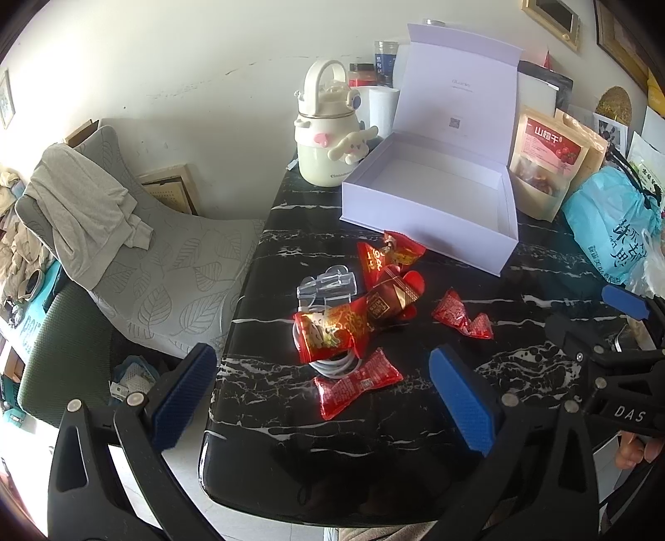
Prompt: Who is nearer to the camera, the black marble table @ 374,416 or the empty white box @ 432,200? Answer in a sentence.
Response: Of the black marble table @ 374,416 and the empty white box @ 432,200, the one in front from the camera's view is the black marble table.

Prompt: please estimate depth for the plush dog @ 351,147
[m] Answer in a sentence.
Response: As far as I can tell, the plush dog @ 351,147 is 0.322 m from the camera.

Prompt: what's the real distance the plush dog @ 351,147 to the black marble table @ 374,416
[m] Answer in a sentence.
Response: The real-world distance between the plush dog @ 351,147 and the black marble table @ 374,416 is approximately 0.319 m.

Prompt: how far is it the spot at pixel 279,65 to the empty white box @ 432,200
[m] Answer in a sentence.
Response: The distance from the spot at pixel 279,65 to the empty white box @ 432,200 is 0.534 m.

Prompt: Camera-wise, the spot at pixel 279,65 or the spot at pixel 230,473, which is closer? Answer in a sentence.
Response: Of the spot at pixel 279,65 and the spot at pixel 230,473, the camera is closer to the spot at pixel 230,473.

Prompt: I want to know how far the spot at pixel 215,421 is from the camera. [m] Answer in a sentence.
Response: The spot at pixel 215,421 has a depth from the camera of 0.183 m.

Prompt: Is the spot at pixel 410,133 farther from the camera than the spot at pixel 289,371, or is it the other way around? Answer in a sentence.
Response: Of the spot at pixel 410,133 and the spot at pixel 289,371, the one with the larger depth is the spot at pixel 410,133.

